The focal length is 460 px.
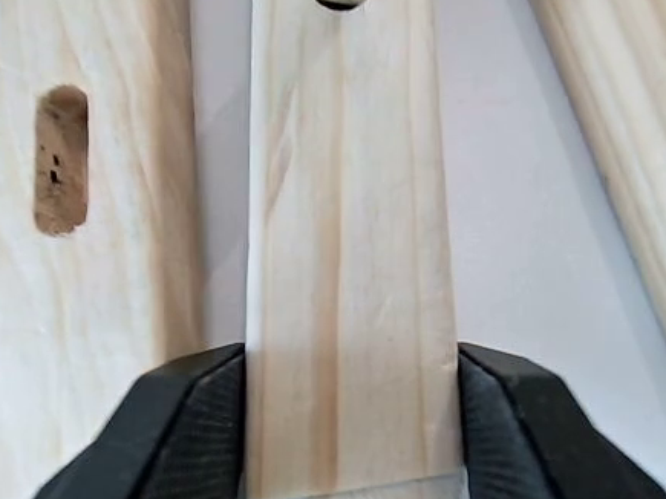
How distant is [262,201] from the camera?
0.311 feet

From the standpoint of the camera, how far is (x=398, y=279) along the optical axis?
88 mm

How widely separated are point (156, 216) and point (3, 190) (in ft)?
0.107

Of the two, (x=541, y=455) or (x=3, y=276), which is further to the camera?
(x=3, y=276)

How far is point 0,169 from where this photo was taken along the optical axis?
0.104 meters

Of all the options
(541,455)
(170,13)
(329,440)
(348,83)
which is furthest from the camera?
(170,13)

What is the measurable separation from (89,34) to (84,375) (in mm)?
76

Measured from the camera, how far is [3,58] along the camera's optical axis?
113mm

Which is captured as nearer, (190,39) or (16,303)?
(16,303)

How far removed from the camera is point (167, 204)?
10.4cm

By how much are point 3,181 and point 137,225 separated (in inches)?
1.20

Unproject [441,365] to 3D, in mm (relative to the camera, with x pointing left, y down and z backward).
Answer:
(-20, 21, -83)

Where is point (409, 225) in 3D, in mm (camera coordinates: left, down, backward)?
(-15, -4, -92)

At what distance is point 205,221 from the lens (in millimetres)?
118

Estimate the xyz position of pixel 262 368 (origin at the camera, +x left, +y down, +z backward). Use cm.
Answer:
(1.3, 2.2, -8.4)

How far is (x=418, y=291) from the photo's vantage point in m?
0.088

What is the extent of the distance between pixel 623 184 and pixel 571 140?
0.69 inches

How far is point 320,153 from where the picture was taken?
97 mm

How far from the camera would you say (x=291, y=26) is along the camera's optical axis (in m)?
0.106

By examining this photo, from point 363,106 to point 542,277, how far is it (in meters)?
0.055

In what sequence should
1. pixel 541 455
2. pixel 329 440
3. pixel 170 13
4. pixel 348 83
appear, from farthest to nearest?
pixel 170 13, pixel 348 83, pixel 329 440, pixel 541 455

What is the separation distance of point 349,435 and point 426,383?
0.67 inches

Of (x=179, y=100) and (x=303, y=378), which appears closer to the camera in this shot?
(x=303, y=378)
